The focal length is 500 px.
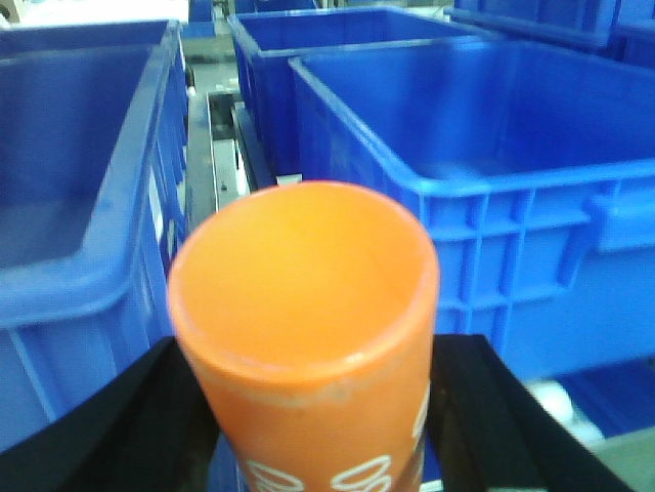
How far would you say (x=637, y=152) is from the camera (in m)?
0.493

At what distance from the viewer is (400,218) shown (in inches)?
3.59

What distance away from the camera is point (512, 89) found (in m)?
0.673

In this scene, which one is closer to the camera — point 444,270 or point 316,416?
point 316,416

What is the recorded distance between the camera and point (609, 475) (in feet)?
0.218

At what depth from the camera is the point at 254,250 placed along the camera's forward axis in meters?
0.088

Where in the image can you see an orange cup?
[302,278]

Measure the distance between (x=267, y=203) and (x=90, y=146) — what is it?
60.7cm

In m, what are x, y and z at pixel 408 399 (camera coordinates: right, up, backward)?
(0.015, -0.029, -0.084)

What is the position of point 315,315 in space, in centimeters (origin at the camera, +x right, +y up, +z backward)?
(0.0, -1.4, -7.7)

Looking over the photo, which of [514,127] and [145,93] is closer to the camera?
[145,93]

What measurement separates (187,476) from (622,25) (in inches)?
31.55

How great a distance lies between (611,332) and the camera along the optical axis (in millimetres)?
345

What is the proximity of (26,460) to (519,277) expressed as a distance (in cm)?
28.3

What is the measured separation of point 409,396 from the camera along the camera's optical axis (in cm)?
8.3

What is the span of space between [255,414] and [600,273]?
0.979 feet

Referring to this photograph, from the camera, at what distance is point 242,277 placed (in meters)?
0.084

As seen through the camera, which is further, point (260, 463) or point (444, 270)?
point (444, 270)
